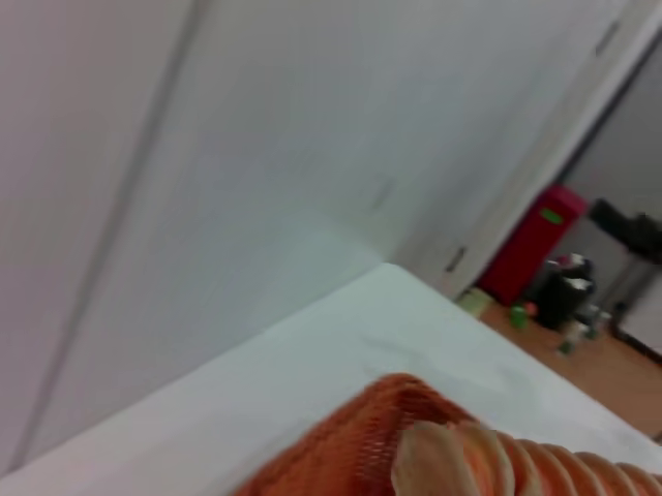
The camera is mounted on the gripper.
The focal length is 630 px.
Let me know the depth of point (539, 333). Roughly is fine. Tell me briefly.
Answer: Point (539, 333) sits about 115 inches away.
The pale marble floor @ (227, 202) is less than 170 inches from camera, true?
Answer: This image doesn't seem to have a pale marble floor in it.
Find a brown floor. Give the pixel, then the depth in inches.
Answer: (610, 377), 111 inches
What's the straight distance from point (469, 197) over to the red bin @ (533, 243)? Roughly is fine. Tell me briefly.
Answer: Roughly 70 inches in a straight line.
